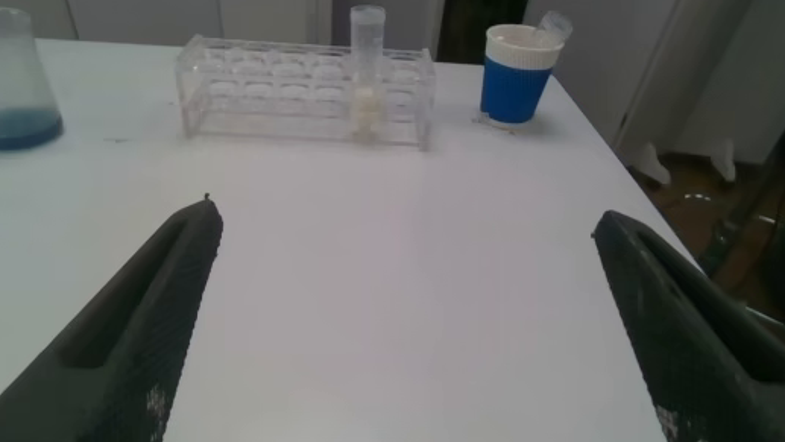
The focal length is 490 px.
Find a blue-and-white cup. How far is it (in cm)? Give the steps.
Position in the image: (520, 63)
Opposite edges: (517, 123), (525, 26)
Size in pixels = sqrt((525 - 517)^2 + (123 - 26)^2) = 97 px
Real size: about 10.3 cm
Depth = focal length * real size / size in pixels = 490 * 10.3 / 97 = 52.0 cm
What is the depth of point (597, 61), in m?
1.523
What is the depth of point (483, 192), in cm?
44.0
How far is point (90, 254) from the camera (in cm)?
34.8
